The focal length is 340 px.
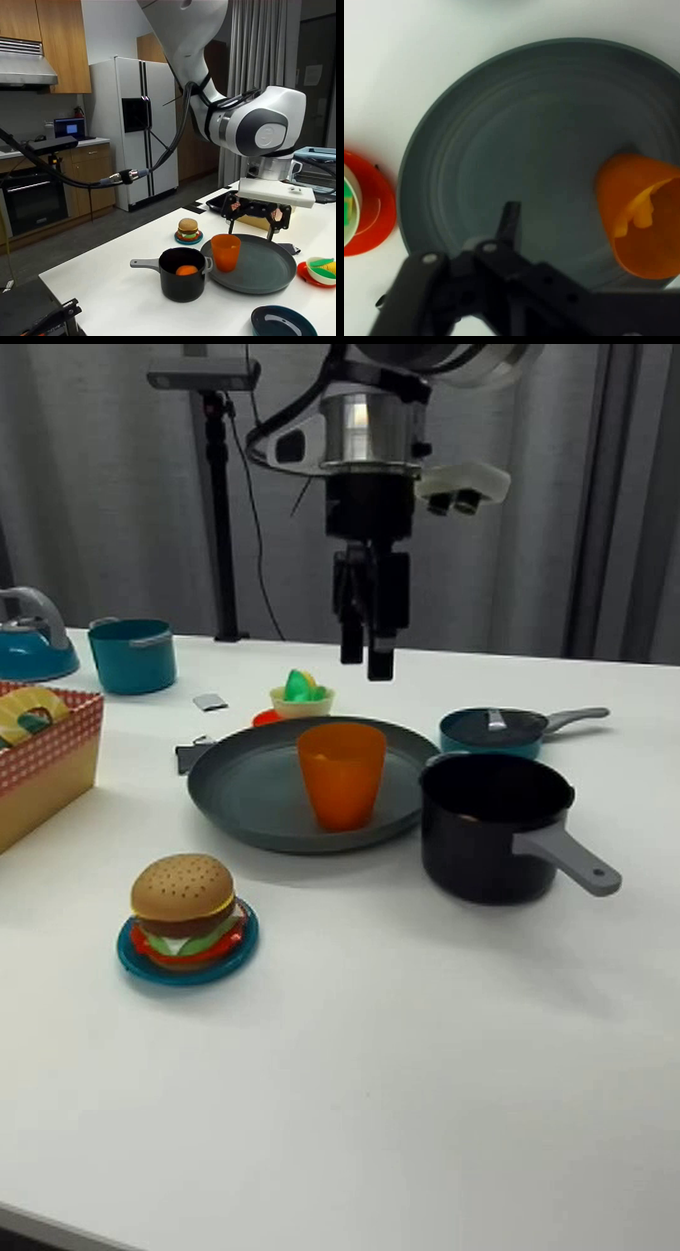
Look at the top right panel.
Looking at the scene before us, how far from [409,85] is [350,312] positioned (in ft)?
0.729

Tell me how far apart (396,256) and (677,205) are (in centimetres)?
23.9

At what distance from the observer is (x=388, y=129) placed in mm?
267

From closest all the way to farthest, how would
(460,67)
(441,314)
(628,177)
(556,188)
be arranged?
(441,314) < (628,177) < (460,67) < (556,188)

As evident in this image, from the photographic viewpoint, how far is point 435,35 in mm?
243

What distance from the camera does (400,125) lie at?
10.48 inches

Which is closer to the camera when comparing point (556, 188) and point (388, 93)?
point (388, 93)

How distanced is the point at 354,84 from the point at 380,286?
0.594 ft

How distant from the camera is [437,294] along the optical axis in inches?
3.88

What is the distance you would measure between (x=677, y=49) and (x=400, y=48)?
0.204 meters

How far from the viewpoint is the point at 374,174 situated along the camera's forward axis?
26.4 cm

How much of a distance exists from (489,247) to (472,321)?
275mm

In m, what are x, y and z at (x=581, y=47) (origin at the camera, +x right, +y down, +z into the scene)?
(0.046, -0.079, 0.221)

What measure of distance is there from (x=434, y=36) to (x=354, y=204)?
0.417 feet

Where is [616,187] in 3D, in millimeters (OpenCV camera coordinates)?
(73, 14, 234)

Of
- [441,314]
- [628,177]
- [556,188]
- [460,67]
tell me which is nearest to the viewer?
[441,314]

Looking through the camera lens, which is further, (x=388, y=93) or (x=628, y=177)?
(x=388, y=93)

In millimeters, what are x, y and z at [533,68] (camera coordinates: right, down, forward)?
(16, -70, 240)

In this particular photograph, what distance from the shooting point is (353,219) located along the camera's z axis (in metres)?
0.243

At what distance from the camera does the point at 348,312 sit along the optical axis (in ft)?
1.097

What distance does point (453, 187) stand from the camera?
0.285 metres

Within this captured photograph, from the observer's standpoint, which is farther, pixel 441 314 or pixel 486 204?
pixel 486 204

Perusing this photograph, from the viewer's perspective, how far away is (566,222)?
1.010 feet
